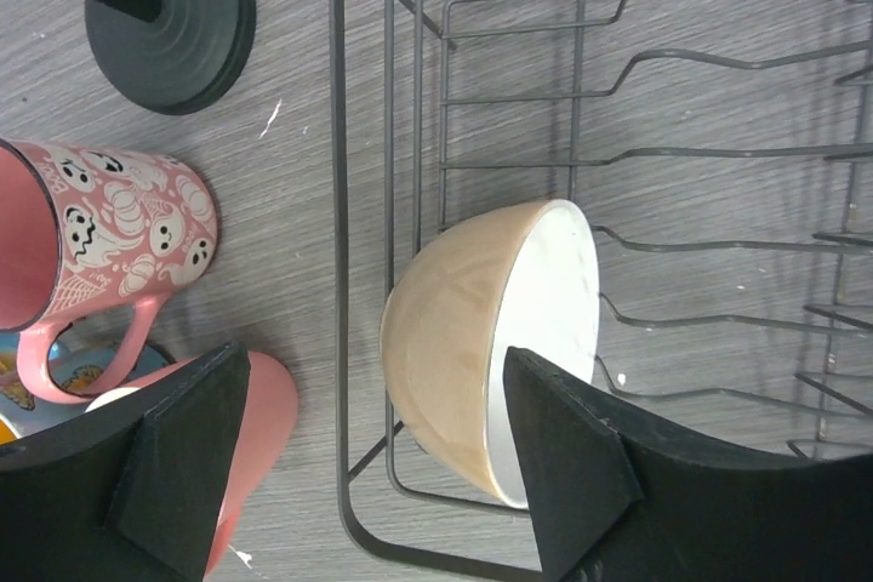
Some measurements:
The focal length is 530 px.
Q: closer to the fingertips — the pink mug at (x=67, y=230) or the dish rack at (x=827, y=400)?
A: The pink mug
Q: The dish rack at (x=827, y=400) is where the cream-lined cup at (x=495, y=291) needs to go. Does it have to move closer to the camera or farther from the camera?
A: Farther
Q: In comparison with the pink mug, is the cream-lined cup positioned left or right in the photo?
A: Right
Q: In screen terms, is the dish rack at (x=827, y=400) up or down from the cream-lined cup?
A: Down
